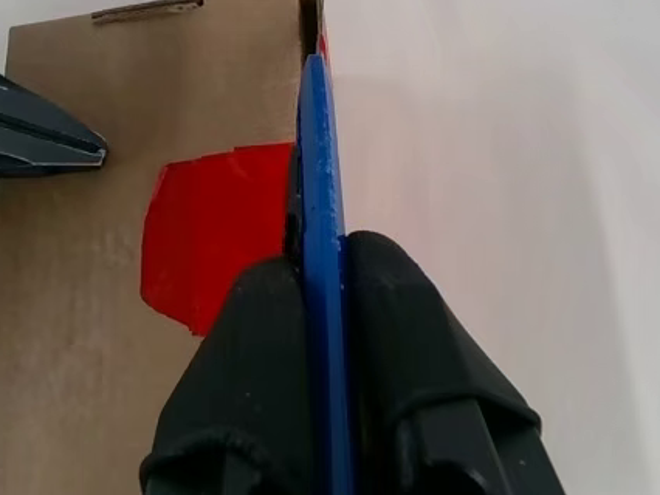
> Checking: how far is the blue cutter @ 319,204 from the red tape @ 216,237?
Straight line: 5.2cm.
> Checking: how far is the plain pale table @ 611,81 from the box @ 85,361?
Straight line: 18.2cm.
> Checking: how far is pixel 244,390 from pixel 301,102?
Straight line: 5.8cm.
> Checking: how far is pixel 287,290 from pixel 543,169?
Straight line: 14.8cm.
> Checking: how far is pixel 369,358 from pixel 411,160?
Straight line: 14.4cm.
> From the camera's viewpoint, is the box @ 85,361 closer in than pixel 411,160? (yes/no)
yes
